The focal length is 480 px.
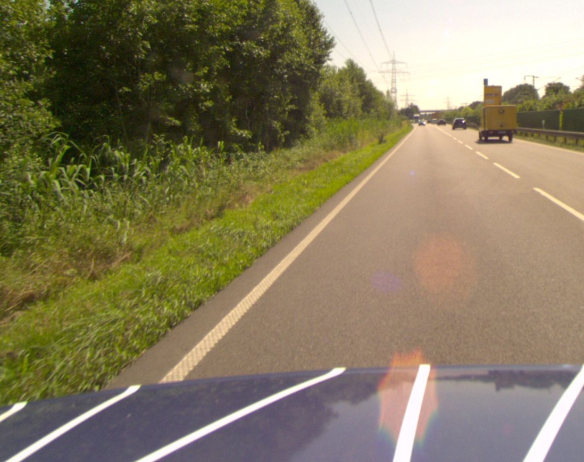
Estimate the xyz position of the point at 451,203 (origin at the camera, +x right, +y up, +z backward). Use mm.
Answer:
(3089, 440, -9153)

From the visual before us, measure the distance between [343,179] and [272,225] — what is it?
5526 mm

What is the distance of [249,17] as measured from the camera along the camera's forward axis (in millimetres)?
16187

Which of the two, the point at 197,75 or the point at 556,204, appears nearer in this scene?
the point at 556,204

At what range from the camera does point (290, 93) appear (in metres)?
21.8

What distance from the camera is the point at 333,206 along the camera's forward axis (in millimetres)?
9798

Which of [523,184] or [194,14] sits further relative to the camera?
[194,14]

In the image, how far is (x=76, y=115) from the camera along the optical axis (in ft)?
38.4

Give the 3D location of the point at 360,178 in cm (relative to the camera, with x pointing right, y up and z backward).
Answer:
(201, 143, -1400)

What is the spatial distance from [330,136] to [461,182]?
1473 centimetres

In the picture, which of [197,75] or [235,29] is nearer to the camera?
[197,75]

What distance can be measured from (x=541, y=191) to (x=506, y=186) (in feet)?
3.96

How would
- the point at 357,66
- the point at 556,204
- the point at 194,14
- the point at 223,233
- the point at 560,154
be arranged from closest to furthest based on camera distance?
1. the point at 223,233
2. the point at 556,204
3. the point at 194,14
4. the point at 560,154
5. the point at 357,66

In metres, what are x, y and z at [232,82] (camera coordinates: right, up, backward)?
(-1.86, 4.76, -16.12)

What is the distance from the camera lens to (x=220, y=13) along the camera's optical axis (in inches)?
491

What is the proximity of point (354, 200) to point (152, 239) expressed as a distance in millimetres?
4037

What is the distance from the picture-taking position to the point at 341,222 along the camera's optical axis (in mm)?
8281

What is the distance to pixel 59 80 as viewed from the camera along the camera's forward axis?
36.3ft

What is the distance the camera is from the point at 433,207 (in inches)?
353

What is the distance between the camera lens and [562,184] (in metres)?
10.5

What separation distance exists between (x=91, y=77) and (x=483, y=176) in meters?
10.0

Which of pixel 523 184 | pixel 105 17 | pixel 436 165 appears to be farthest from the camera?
pixel 436 165

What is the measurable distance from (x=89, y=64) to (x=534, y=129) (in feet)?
84.8
